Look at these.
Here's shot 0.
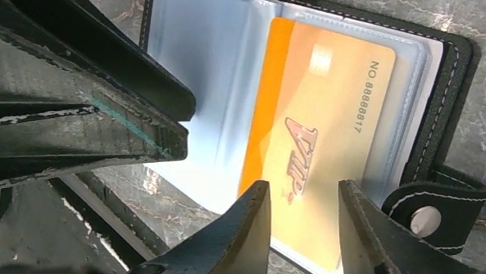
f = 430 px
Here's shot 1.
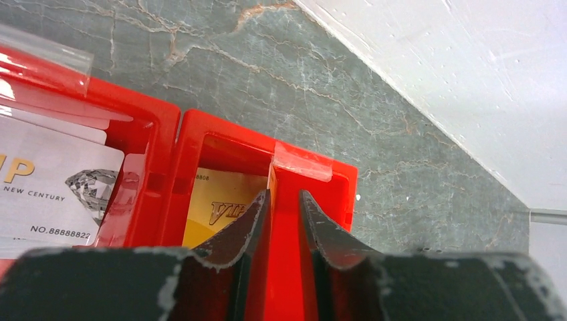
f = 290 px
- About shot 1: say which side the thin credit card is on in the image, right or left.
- Left
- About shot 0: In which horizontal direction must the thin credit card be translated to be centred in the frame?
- Left
